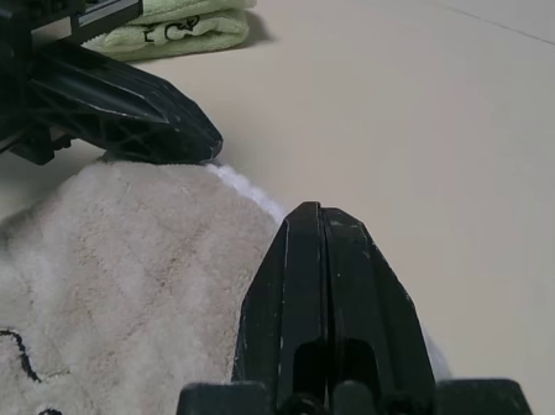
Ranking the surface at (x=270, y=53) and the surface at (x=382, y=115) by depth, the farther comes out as the surface at (x=270, y=53).
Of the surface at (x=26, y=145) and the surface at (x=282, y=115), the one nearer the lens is the surface at (x=26, y=145).
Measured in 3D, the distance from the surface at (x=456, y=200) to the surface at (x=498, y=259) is 1.5 inches.
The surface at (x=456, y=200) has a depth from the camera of 8.9 inches.
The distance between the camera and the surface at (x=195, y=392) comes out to 2.6 inches.
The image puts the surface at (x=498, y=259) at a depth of 7.8 inches.
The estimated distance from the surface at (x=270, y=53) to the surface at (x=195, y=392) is 12.8 inches.
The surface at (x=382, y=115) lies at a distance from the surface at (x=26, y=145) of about 7.6 inches.
